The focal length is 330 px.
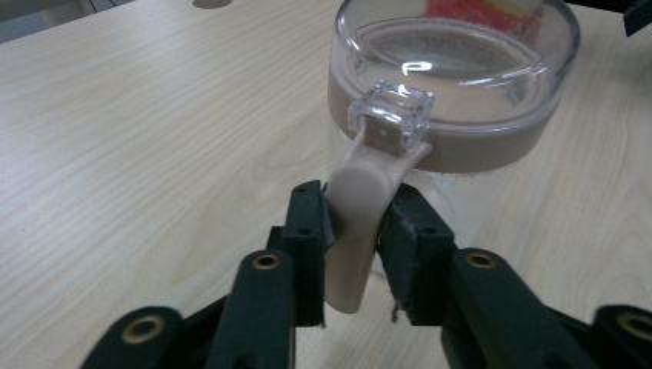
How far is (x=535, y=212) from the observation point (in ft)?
0.628

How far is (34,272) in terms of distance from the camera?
16.2cm

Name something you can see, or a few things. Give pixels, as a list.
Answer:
- clear domed lid (452, 59)
- clear plastic clasp (391, 114)

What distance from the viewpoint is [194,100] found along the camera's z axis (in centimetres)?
26.3

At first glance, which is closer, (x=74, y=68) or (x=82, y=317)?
(x=82, y=317)

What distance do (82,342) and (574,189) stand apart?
0.272 metres

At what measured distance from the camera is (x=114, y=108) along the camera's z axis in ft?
0.835

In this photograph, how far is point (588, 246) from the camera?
0.176 m

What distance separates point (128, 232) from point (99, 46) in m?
0.247

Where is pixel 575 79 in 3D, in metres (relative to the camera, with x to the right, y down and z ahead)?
(0.222, -0.094, 0.294)

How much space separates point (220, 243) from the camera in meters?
0.176

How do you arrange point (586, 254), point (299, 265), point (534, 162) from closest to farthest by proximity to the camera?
point (299, 265), point (586, 254), point (534, 162)

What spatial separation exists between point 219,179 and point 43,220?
0.096m

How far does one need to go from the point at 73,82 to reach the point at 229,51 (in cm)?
13.4

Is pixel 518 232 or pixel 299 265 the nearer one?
pixel 299 265

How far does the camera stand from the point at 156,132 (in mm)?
235

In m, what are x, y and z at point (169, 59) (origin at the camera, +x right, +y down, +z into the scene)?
(-0.145, -0.117, 0.309)

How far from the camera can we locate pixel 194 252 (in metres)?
0.172
